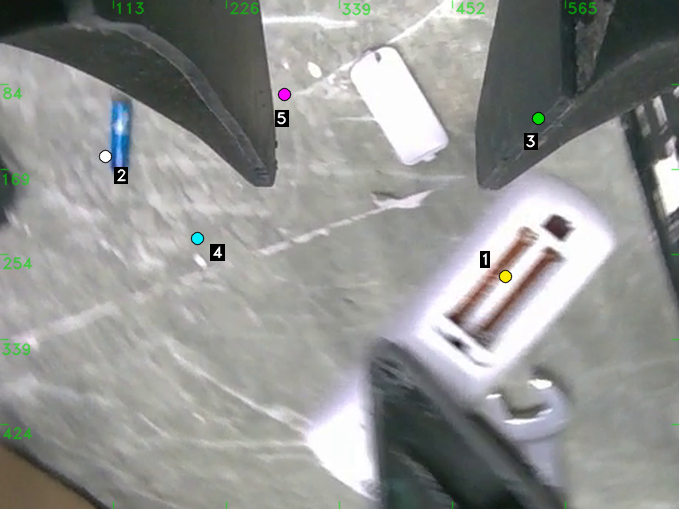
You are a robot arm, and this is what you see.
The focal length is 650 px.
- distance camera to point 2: 0.39 m
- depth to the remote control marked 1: 0.24 m
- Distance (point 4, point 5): 0.11 m
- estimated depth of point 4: 0.40 m
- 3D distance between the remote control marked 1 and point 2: 0.26 m
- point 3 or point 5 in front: point 3
